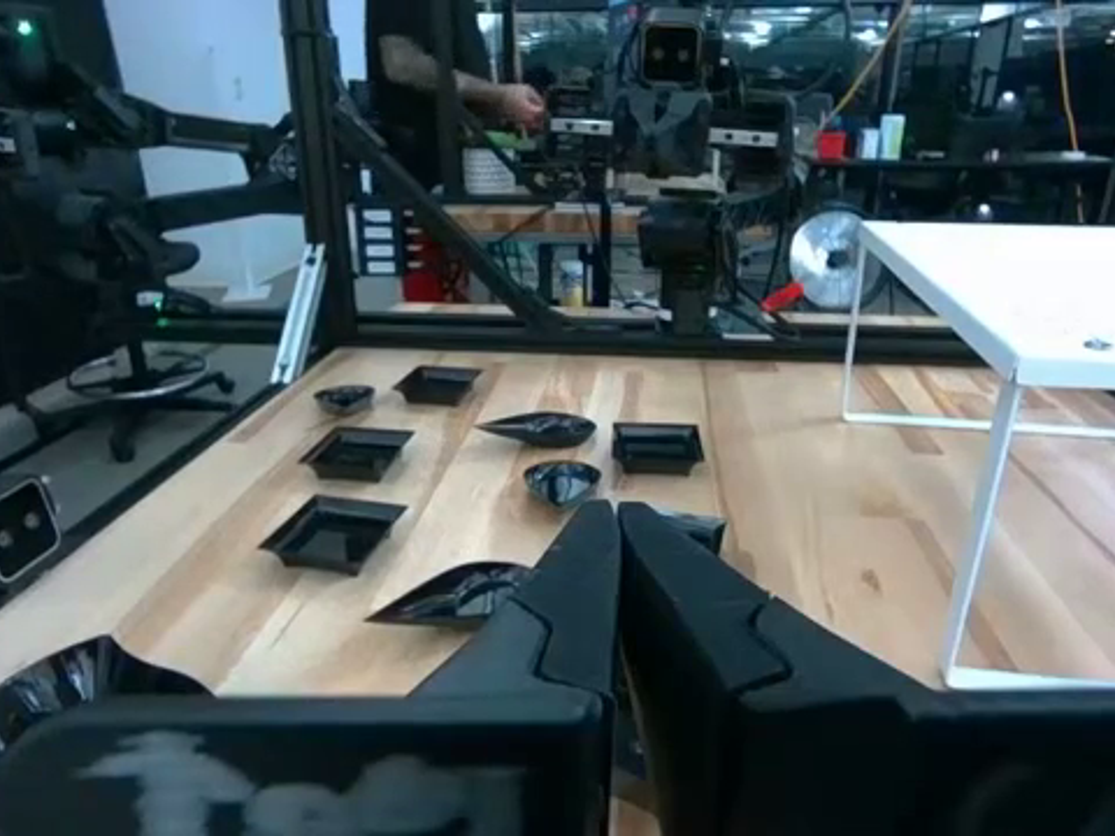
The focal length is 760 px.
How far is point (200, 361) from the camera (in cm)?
318.5
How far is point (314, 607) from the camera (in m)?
0.38
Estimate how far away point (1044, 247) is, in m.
0.45
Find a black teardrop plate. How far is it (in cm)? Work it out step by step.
Position in the image: (554, 430)
Edges: (477, 429), (595, 429)
Apparent span = 595 - 477 = 118 px
Actual span ≈ 9.0 cm
Distance from the camera = focal length * actual span / apparent span = 760 * 9.0 / 118 = 58.0 cm
